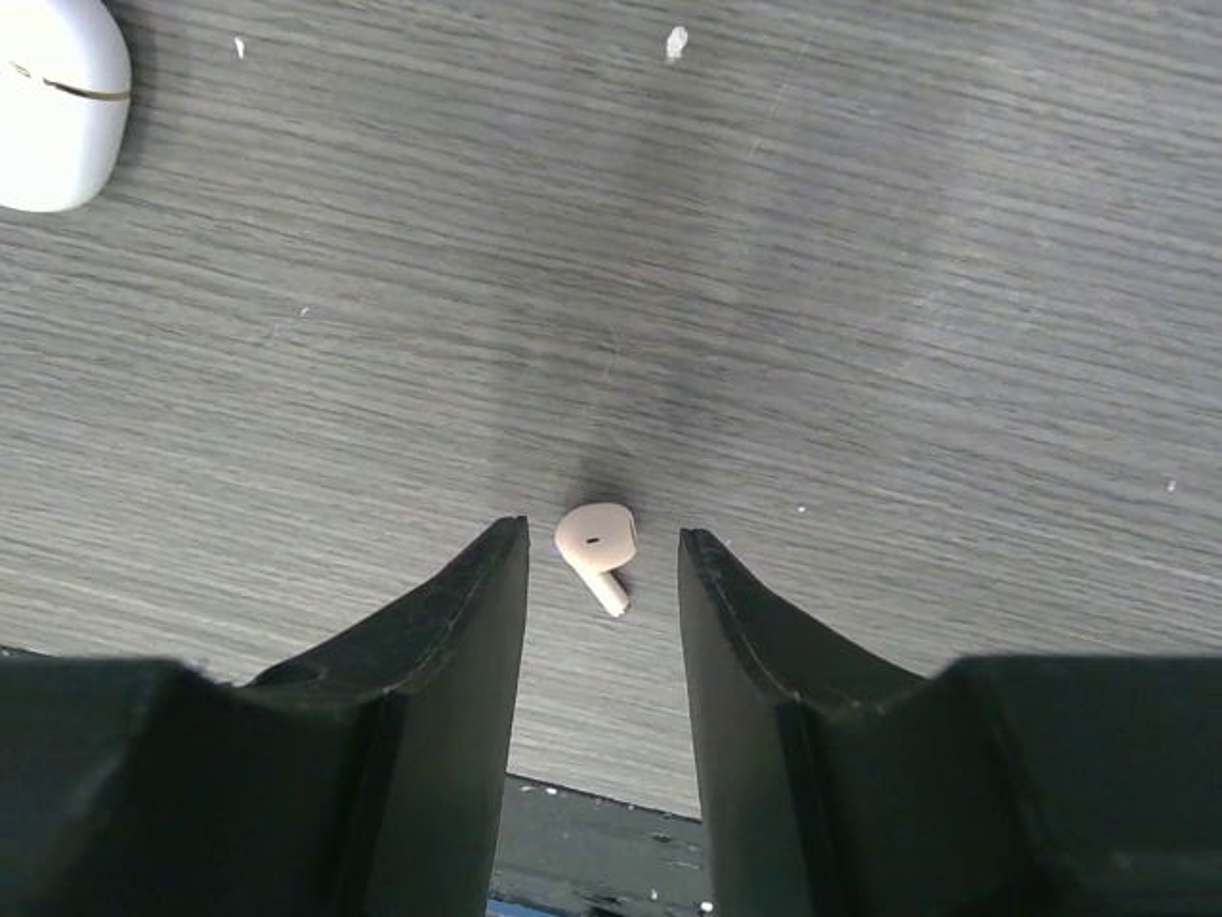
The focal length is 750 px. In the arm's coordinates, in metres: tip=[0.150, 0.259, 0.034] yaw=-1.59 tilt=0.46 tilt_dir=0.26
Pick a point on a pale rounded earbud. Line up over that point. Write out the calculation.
Pale rounded earbud: at (596, 535)
Spot straight below the gripper: (614, 499)
Offset right in the picture ≈ -0.004 m
Offset up in the picture ≈ -0.007 m
Picture right, in the arm's axes = (cos(yaw), sin(yaw)) = (cos(-1.59), sin(-1.59)) = (-0.019, -1.000)
Picture up, in the arm's axes = (-sin(yaw), cos(yaw)) = (1.000, -0.019)
Move = offset right * picture right + offset up * picture up = -0.004 * (-0.019, -1.000) + (-0.007) * (1.000, -0.019) = (-0.007, 0.004) m
New position = tip + move = (0.150, 0.259) + (-0.007, 0.004) = (0.143, 0.263) m
Distance to move = sqrt((-0.007)^2 + 0.004^2) = 0.008 m
Lined up to begin with (within 0.02 m)? 0.008 < 0.02, so yes
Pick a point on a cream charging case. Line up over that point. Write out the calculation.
Cream charging case: at (65, 65)
Spot straight below the gripper: (614, 499)
Offset right in the picture ≈ -0.090 m
Offset up in the picture ≈ 0.085 m
Picture right, in the arm's axes = (cos(yaw), sin(yaw)) = (cos(-1.59), sin(-1.59)) = (-0.019, -1.000)
Picture up, in the arm's axes = (-sin(yaw), cos(yaw)) = (1.000, -0.019)
Move = offset right * picture right + offset up * picture up = -0.090 * (-0.019, -1.000) + 0.085 * (1.000, -0.019) = (0.087, 0.088) m
New position = tip + move = (0.150, 0.259) + (0.087, 0.088) = (0.237, 0.347) m
Distance to move = sqrt(0.087^2 + 0.088^2) = 0.124 m
Lined up to begin with (within 0.02 m)? 0.124 >= 0.02, so no
